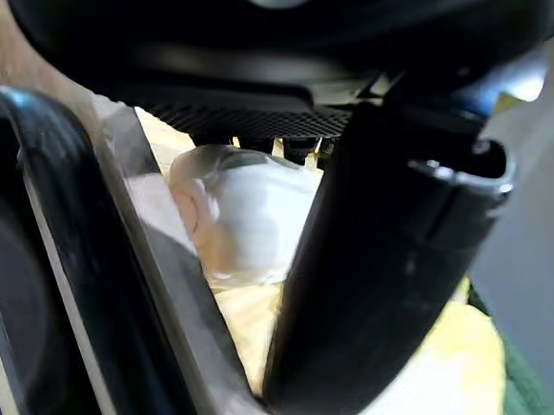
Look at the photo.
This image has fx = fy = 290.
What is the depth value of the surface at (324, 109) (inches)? The surface at (324, 109) sits about 2.6in away.
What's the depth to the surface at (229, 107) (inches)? Close to 2.6in.
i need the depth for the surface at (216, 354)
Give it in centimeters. Looks like 6.9cm.
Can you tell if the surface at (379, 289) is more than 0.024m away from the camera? Yes.
